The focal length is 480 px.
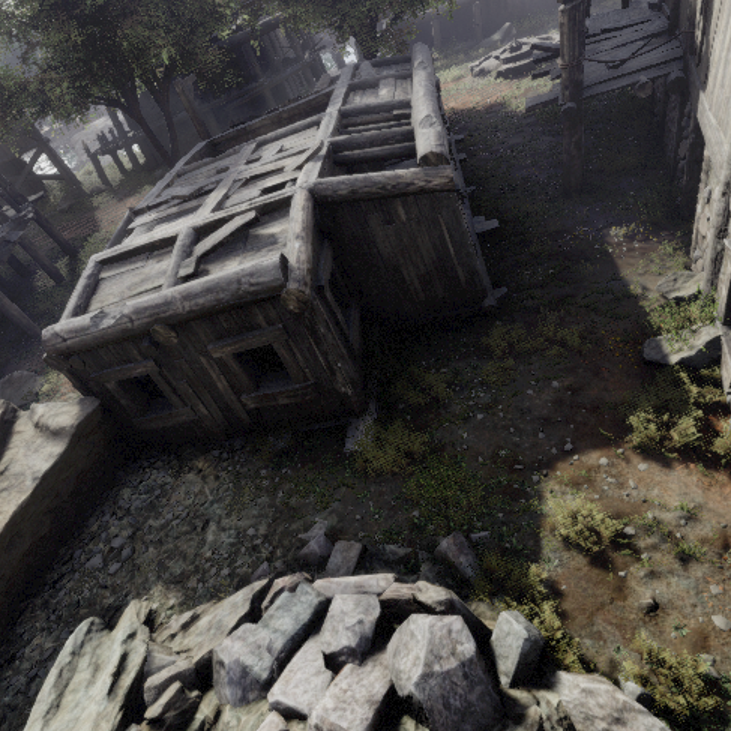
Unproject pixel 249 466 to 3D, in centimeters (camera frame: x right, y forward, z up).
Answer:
(-200, 820, -172)

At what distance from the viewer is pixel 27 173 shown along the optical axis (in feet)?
93.6

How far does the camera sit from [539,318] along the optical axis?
878 cm

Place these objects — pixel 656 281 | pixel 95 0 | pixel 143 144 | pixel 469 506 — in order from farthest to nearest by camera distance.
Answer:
pixel 143 144, pixel 95 0, pixel 656 281, pixel 469 506

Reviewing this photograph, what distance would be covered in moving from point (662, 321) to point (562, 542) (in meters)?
3.90

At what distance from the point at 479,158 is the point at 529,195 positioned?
3.82m

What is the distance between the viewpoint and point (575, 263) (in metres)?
9.90

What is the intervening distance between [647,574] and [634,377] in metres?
3.07

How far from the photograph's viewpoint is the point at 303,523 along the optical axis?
7.05 m

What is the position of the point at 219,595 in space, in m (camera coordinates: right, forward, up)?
(-1.94, 6.35, -3.03)

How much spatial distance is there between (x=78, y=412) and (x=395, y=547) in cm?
561

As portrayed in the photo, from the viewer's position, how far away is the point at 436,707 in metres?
4.15

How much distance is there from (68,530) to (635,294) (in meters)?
10.6

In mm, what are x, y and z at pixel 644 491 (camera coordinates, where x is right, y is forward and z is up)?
(3366, 6070, -1517)

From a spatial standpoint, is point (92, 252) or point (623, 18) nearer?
point (623, 18)

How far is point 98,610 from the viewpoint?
6.88 metres

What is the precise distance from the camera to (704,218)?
26.4ft

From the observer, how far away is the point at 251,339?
7159mm

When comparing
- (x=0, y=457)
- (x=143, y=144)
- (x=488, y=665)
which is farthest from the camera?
(x=143, y=144)

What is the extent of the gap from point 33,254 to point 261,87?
15.2 meters

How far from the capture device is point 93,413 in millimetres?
7917

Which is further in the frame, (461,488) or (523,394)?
(523,394)

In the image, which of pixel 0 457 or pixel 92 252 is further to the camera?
pixel 92 252
